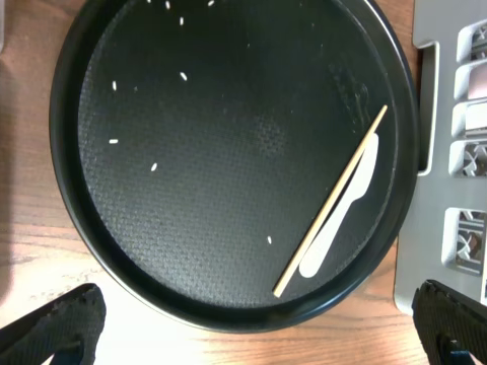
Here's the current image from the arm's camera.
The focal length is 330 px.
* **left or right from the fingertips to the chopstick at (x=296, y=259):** right
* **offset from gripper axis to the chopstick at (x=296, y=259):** right: 1.5 in, down: 5.6 in
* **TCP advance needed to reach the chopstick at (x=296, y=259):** 7.6 in
